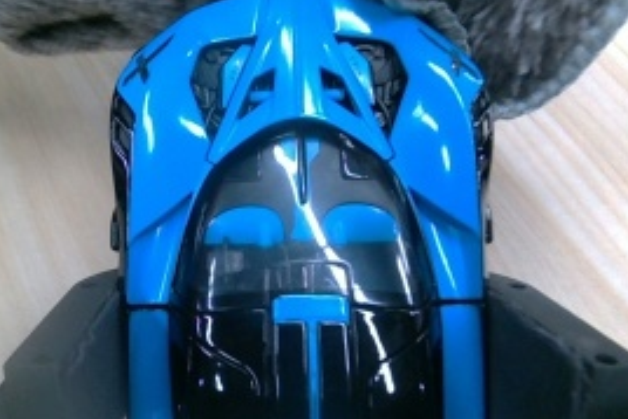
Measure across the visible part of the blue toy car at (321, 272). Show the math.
Actual span: about 5.6 cm
Edges: (122, 275), (482, 271)
Span in the image = sqrt((482 - 122)^2 + (275 - 271)^2) = 360 px
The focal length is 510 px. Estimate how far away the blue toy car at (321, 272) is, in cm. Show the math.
Depth = focal length * actual span / span in the image = 510 * 5.6 / 360 = 7.9 cm
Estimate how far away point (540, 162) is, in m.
0.162
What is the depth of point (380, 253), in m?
0.075
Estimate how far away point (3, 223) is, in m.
0.160
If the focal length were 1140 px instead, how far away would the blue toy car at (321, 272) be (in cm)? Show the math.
Depth = focal length * actual span / span in the image = 1140 * 5.6 / 360 = 17.7 cm
